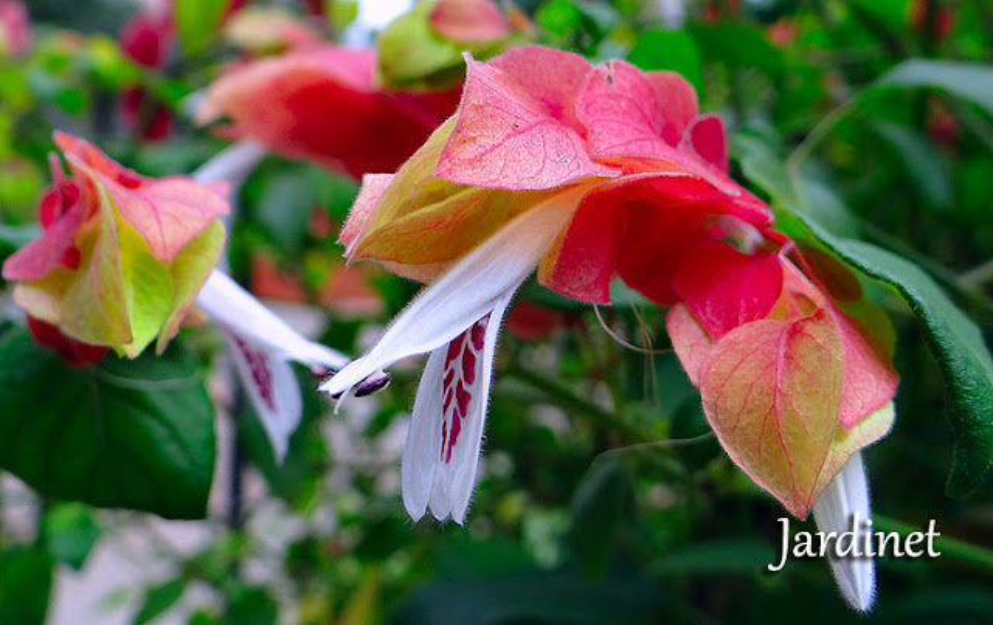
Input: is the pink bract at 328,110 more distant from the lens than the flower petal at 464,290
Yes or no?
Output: Yes.
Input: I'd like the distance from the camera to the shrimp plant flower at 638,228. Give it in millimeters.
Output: 82 millimeters.
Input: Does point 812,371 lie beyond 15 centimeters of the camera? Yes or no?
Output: No.
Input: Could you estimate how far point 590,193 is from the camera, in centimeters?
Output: 7.5 centimeters.
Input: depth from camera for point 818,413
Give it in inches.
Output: 2.8 inches.
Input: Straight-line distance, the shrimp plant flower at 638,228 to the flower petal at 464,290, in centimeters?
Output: 1.6 centimeters.
